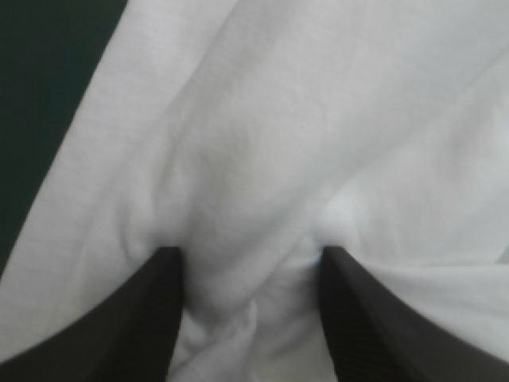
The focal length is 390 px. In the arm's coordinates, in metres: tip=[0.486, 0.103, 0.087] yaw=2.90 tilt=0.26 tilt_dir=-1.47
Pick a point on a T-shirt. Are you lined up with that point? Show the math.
T-shirt: pixel (302, 119)
Spot straight below the gripper: (256, 274)
Gap right in the image: about 0.015 m
Gap up in the image: about 0.046 m
Image right, in the arm's axes = (cos(yaw), sin(yaw)) = (cos(2.90), sin(2.90)) = (-0.971, 0.239)
Image up, in the arm's axes = (-sin(yaw), cos(yaw)) = (-0.239, -0.971)
Move = gap right * image right + gap up * image up = 0.015 * (-0.971, 0.239) + 0.046 * (-0.239, -0.971) = (-0.026, -0.041) m
Goal = tip + move = (0.486, 0.103) + (-0.026, -0.041) = (0.460, 0.062) m
Distance to move = sqrt((-0.026)^2 + (-0.041)^2) = 0.049 m
Lined up (within 0.02 m)? 0.049 >= 0.02, so no
